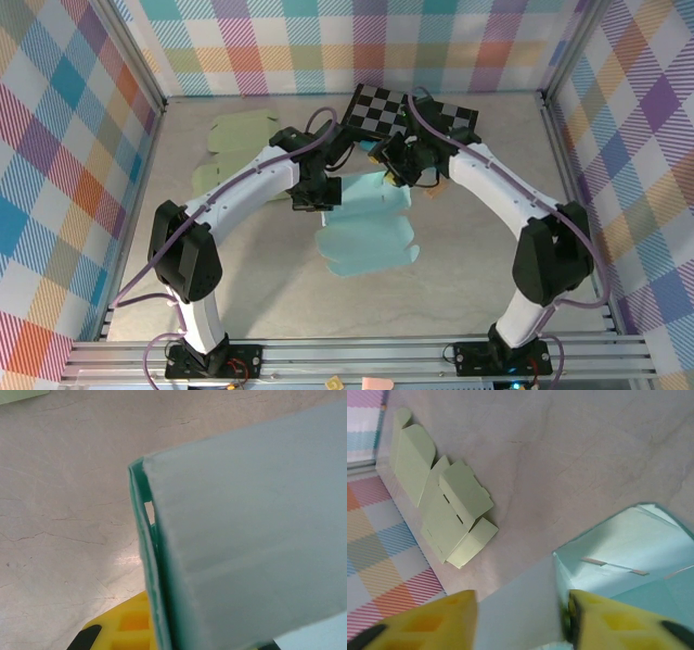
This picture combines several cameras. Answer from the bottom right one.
[INFO] less depth (the spot at x=594, y=596 vs the spot at x=414, y=581): The spot at x=594, y=596.
[INFO] the spot at x=652, y=443 camera depth: 0.18 m.
[INFO] camera-nearest of the spot at x=453, y=426 and the spot at x=580, y=459: The spot at x=580, y=459.
[INFO] range the spot at x=453, y=426 to the spot at x=652, y=443: 0.28 m.
[INFO] estimated depth of the spot at x=446, y=449: 0.37 m.
[INFO] the spot at x=435, y=486 depth: 0.40 m.
